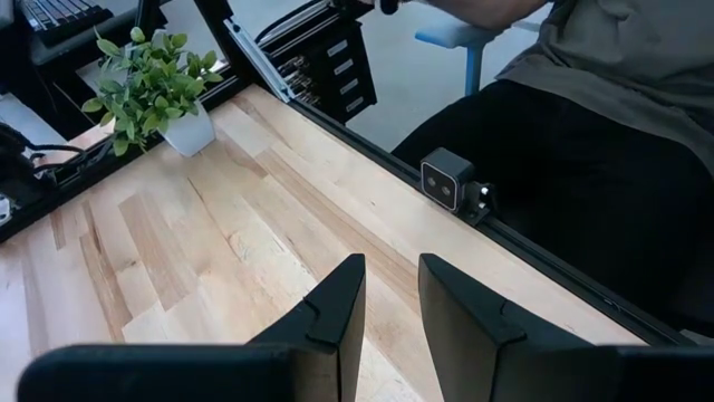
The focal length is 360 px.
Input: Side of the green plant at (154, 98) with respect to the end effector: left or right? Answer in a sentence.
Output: In the photo, the green plant at (154, 98) is found to the left of the gripper.
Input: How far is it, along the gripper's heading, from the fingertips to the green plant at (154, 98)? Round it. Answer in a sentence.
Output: Along where the gripper points, the separation between its tips and the green plant at (154, 98) is 0.35 m.
